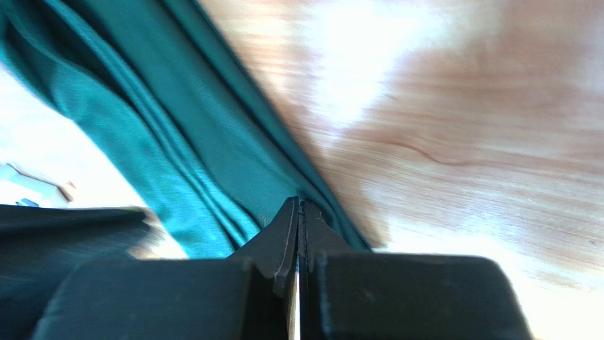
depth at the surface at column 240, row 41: 12.6 centimetres
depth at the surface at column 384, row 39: 9.8 centimetres
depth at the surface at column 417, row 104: 10.4 centimetres
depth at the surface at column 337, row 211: 14.7 centimetres
